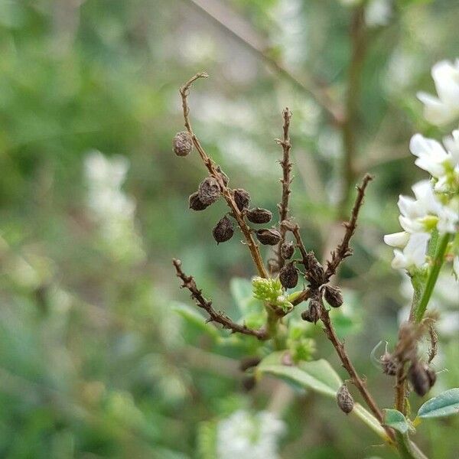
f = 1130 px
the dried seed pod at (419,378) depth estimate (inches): 4.7
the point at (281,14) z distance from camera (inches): 9.9
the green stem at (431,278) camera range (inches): 4.9
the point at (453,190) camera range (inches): 4.9
